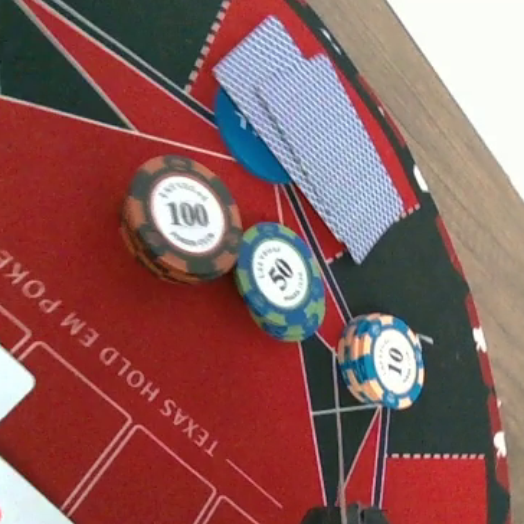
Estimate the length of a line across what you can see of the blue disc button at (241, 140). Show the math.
Physical size ≈ 3.7 cm
Opposite edges: (214, 104), (274, 184)
Size in pixels = √((274 − 214)² + (184 − 104)²) = 100 px
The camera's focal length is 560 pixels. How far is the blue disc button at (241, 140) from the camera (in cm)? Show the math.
Depth = focal length × physical size / size in pixels = 560 × 3.7 / 100 = 20.7 cm
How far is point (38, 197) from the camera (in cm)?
16.3
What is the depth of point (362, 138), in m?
0.275
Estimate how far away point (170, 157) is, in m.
0.179
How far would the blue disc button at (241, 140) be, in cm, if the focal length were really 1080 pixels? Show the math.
Depth = focal length × physical size / size in pixels = 1080 × 3.7 / 100 = 40.0 cm
